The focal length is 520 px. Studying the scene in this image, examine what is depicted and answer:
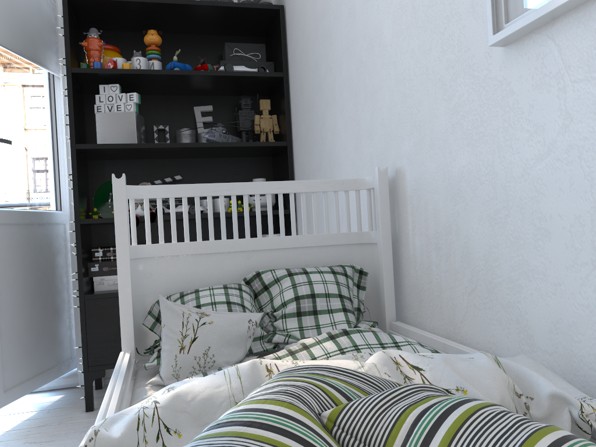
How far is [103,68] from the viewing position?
2.09 m

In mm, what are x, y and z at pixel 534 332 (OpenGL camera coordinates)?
(389, -172, -850)

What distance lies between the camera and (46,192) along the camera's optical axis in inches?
93.0

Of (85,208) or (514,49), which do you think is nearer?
(514,49)

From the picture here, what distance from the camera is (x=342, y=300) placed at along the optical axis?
1.22 m

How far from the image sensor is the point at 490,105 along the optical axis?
0.93m

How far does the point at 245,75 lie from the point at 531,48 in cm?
159

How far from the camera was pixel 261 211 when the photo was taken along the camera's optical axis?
88.6 inches

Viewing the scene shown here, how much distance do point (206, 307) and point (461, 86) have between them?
699 mm

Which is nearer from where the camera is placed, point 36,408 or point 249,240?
point 249,240

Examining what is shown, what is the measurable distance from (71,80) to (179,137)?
0.51 m

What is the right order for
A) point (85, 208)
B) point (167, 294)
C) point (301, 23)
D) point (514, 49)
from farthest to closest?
1. point (85, 208)
2. point (301, 23)
3. point (167, 294)
4. point (514, 49)

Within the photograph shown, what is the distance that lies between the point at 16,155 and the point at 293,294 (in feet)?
5.17

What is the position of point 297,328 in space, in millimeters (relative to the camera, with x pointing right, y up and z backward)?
(-1, -227, -1160)

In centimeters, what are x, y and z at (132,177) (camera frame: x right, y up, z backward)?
(-78, 24, -244)

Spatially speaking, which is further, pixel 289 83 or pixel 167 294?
pixel 289 83

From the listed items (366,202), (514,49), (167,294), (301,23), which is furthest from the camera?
(301,23)

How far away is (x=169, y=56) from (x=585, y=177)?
85.3 inches

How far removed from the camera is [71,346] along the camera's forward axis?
2478mm

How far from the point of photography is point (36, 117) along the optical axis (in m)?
2.31

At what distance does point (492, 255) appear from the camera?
37.2 inches

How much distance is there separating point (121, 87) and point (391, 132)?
4.81ft

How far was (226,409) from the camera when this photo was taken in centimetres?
57
